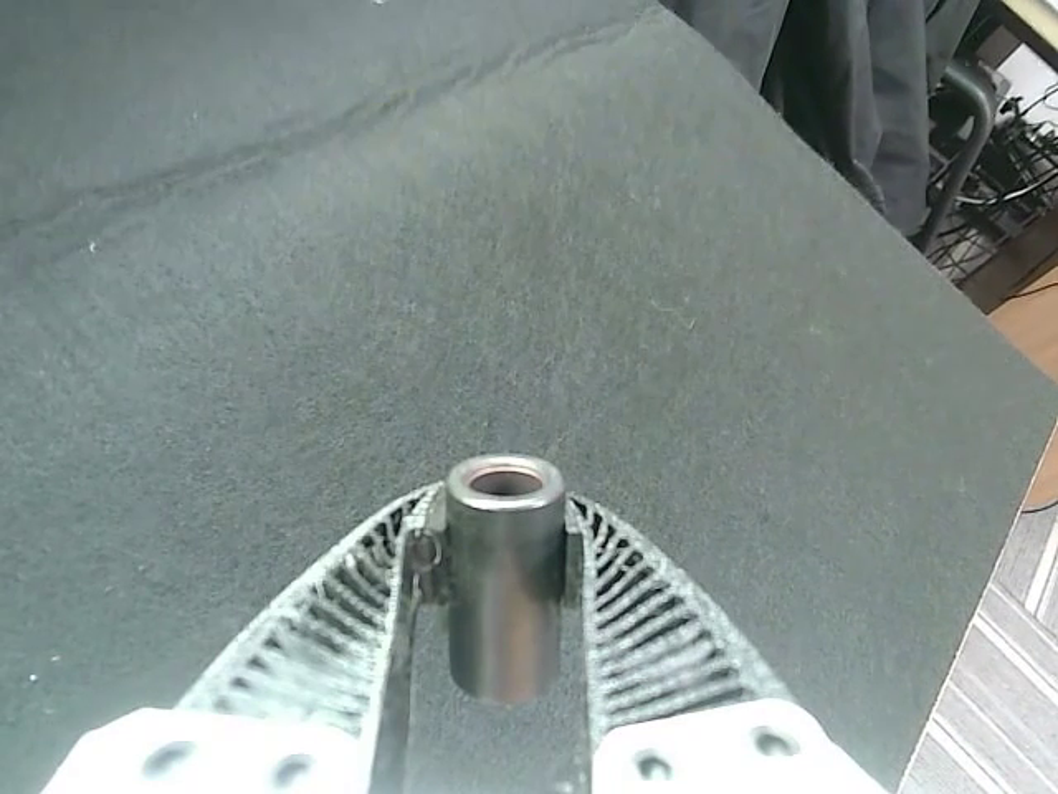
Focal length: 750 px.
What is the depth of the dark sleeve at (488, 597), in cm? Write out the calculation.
True size ≈ 4.0 cm
Edge pixels: (486, 699), (493, 455)
Size in the image = √((493 − 486)² + (699 − 455)²) = 244 px
Depth = focal length × true size ÷ size in the image = 750 × 4.0 ÷ 244 = 12.3 cm
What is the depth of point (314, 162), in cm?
28.5
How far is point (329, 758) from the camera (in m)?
0.07
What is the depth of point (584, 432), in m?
0.27
